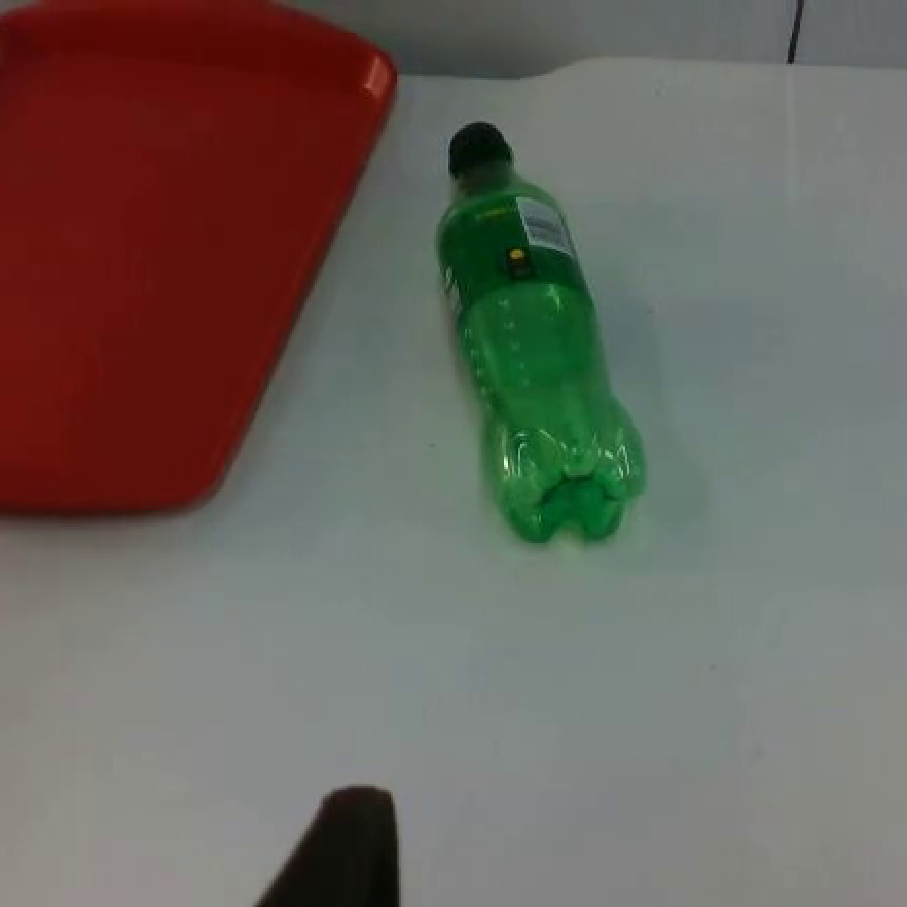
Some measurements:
To end up at the bottle, should the red tray at <54, 276> be nudged left or right? Return JSON.
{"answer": "right"}
Does the bottle measure over 0.1 meters across? Return JSON.
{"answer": false}
The red tray at <54, 276> is the goal: which vertical direction on screen gets the bottle there? Return JSON.
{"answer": "up"}
